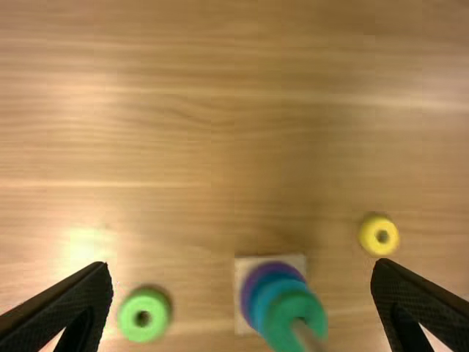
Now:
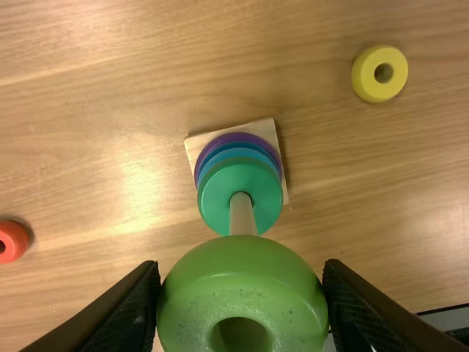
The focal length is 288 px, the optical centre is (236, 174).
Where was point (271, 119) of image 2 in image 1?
[302, 256]
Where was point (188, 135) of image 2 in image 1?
[235, 255]
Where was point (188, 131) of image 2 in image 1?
[236, 252]
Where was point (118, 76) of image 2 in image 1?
[192, 200]
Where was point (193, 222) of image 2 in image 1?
[218, 334]
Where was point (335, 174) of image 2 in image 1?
[341, 307]
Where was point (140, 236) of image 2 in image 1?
[167, 341]
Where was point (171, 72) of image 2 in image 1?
[232, 206]
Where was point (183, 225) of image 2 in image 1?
[209, 336]
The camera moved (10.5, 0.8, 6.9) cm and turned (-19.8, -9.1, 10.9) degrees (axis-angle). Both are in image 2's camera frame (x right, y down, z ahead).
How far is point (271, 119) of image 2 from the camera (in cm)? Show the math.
Match in image 1: (302, 256)
Lens distortion: small
Corrected for the turn = (302, 256) rotated by (19.8, 9.1, -10.9) degrees = (355, 138)
Disparity in x = 355 - 271 = 84 px
Pixels from centre = 355 - 236 = 119 px
Depth = (focal length × move right - pixels from centre × move ahead) / disparity = (288 × 10.5 - 119 × 6.9) / 84 = (3024 - 821.1) / 84 = 2202.9 / 84 = 26.2 cm
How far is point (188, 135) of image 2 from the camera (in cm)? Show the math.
Match in image 1: (235, 255)
Lens distortion: small
Corrected for the turn = (235, 255) rotated by (19.8, 9.1, -10.9) degrees = (286, 149)
Disparity in x = 286 - 188 = 98 px
Pixels from centre = 286 - 236 = 50 px
Depth = (focal length × move right - pixels from centre × move ahead) / disparity = (288 × 10.5 - 50 × 6.9) / 98 = (3024 - 345) / 98 = 2679 / 98 = 27.3 cm
